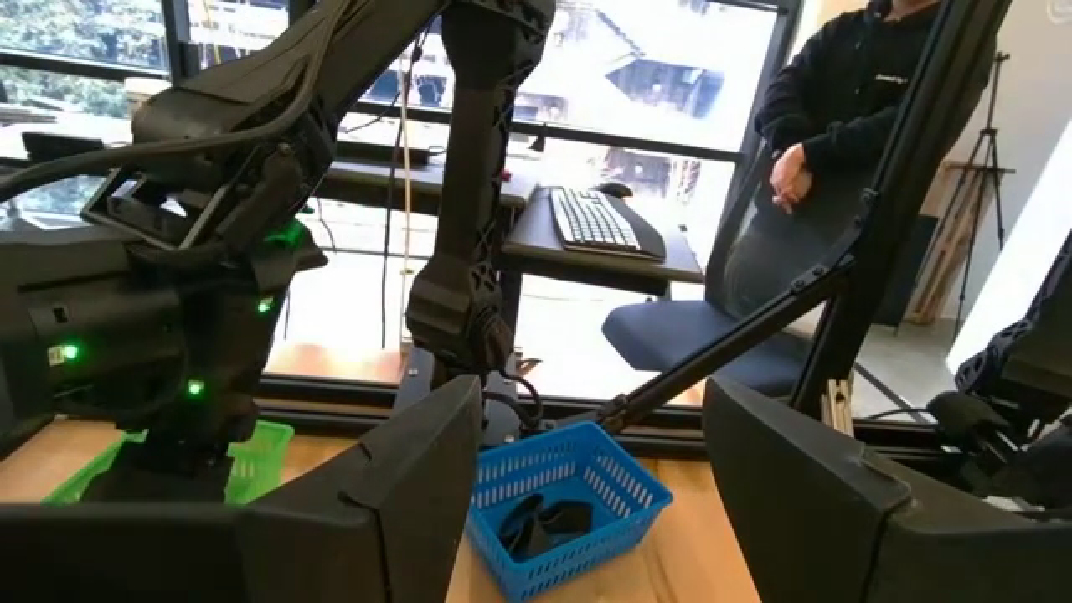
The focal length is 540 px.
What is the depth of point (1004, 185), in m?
2.901
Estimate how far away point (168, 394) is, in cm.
25.2
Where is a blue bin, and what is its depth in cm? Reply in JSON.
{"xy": [572, 466], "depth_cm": 50.9}
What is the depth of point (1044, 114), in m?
2.672
